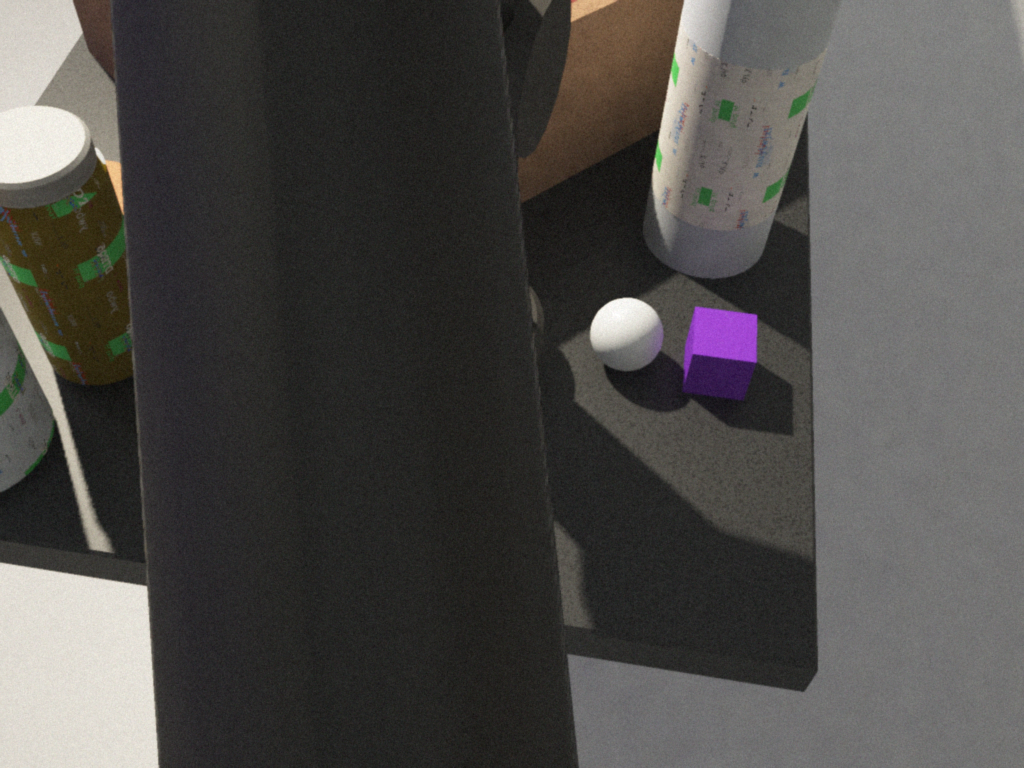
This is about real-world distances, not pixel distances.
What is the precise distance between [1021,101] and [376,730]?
207.5 cm

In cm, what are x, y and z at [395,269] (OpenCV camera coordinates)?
(-1.3, -1.3, 12.3)

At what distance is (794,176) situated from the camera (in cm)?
71.2

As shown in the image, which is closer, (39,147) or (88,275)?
(39,147)

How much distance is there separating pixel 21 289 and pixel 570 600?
1.001 ft

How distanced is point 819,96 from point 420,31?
190.2cm

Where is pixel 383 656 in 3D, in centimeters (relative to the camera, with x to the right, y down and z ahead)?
(-1.4, 2.9, 11.7)

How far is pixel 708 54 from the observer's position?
54.1 centimetres

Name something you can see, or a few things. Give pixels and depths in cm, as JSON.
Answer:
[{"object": "ball", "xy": [626, 334], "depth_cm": 57.9}, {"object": "jar", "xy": [65, 243], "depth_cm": 50.2}]

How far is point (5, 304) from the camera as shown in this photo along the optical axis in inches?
24.44

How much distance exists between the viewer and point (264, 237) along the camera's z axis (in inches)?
4.76

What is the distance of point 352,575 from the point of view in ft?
0.39

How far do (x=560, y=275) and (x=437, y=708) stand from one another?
0.54 metres

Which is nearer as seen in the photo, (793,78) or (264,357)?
(264,357)

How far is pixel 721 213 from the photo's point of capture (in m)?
0.61

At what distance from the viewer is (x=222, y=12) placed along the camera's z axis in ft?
0.41

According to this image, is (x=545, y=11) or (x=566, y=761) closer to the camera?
(x=566, y=761)

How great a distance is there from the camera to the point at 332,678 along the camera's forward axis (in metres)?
0.12
